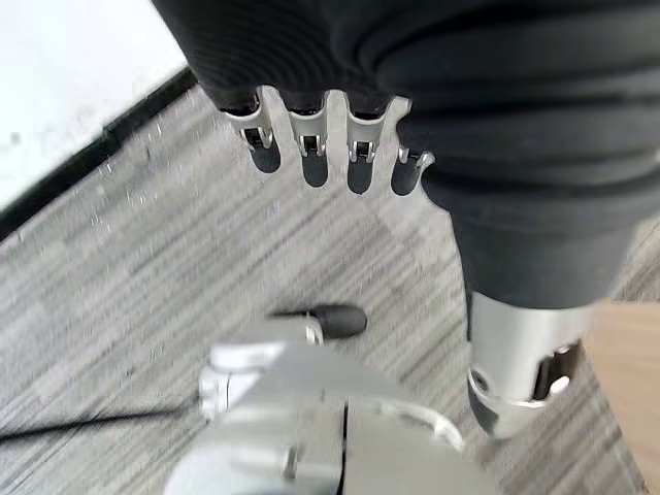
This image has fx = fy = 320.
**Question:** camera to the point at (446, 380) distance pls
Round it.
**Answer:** 61 centimeters

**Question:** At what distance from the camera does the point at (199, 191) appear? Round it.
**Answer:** 61 centimeters

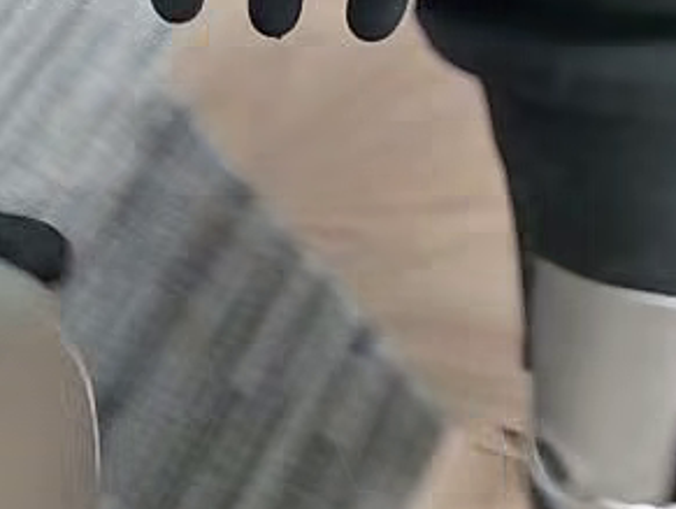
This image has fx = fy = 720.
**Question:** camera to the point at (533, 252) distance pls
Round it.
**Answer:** 8 centimeters

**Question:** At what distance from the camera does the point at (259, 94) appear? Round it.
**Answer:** 47 centimeters

